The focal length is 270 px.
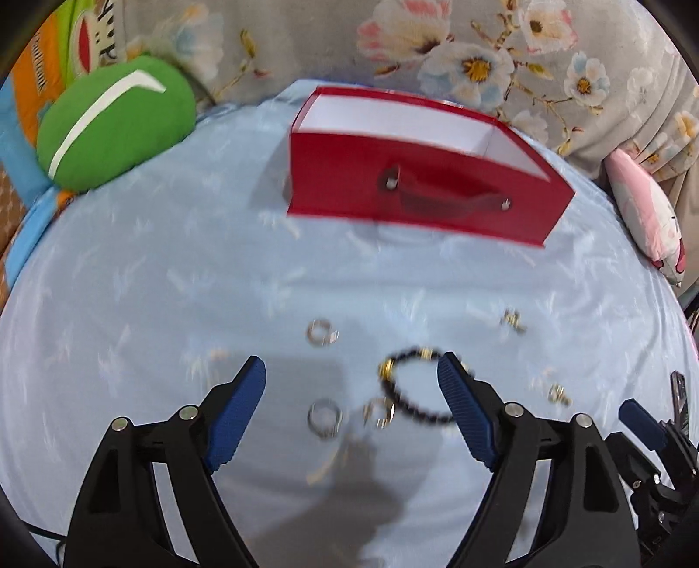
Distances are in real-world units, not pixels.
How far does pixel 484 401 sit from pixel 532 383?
0.145 m

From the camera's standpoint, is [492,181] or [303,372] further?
[492,181]

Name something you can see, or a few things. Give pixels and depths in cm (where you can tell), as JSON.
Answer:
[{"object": "pale blue bedspread", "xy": [175, 284], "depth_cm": 19.6}, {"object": "red box", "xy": [419, 192]}, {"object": "green cushion", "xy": [114, 127]}, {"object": "pink pillow", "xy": [646, 223]}, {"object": "black bead bracelet", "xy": [408, 391]}]

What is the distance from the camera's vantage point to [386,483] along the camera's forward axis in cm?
12.5

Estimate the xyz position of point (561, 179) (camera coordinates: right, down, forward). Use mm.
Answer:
(266, -130, 241)

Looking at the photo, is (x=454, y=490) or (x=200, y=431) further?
(x=454, y=490)

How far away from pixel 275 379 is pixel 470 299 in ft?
0.557

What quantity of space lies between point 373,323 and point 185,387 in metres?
0.142

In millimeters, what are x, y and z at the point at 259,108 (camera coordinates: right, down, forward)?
(-175, -342, 424)

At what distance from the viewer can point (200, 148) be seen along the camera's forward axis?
34.6 centimetres

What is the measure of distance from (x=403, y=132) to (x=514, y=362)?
1.305 ft

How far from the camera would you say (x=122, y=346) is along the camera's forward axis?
0.153m

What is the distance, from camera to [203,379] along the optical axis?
15.3cm

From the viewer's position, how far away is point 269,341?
0.582 ft

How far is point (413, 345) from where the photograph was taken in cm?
18.6

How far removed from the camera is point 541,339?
0.647ft

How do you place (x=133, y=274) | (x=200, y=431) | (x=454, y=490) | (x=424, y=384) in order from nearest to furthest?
1. (x=200, y=431)
2. (x=454, y=490)
3. (x=424, y=384)
4. (x=133, y=274)

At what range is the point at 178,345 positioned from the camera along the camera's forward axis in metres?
0.164
